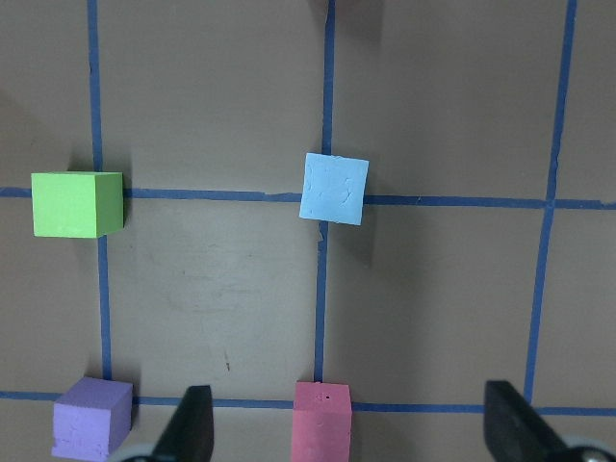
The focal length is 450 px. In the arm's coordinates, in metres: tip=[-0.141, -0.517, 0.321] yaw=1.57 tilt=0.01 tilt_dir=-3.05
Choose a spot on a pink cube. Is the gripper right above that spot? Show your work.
Pink cube: at (321, 406)
Spot straight below the gripper: (324, 253)
Gap right in the picture ≈ -0.006 m
Gap up in the picture ≈ -0.153 m
Picture right, in the arm's axes = (cos(yaw), sin(yaw)) = (cos(1.57), sin(1.57)) = (0.001, 1.000)
Picture up, in the arm's axes = (-sin(yaw), cos(yaw)) = (-1.000, 0.001)
Move = gap right × picture right + gap up × picture up = -0.006 × (0.001, 1.000) + (-0.153) × (-1.000, 0.001) = (0.153, -0.006) m
Goal = tip + move = (-0.141, -0.517) + (0.153, -0.006) = (0.012, -0.523) m
Distance to move = √(0.153² + (-0.006)²) = 0.153 m
Lined up (within 0.02 m)? 0.153 ≥ 0.02, so no
